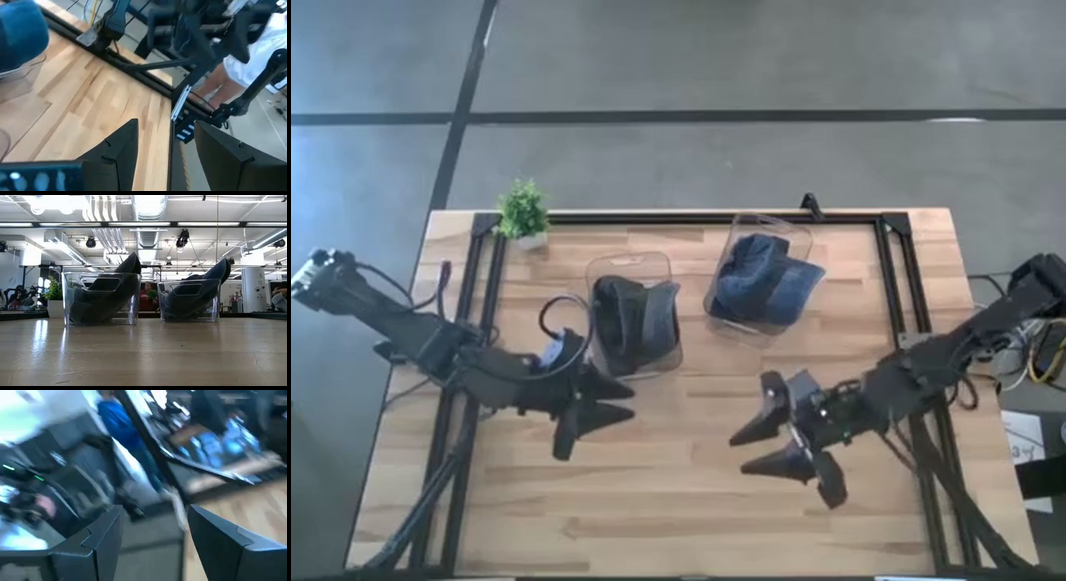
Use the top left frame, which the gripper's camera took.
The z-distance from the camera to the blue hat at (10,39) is 352 millimetres.
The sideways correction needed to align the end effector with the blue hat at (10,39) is 305 millimetres left.
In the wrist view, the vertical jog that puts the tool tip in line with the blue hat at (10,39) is 48 millimetres up.
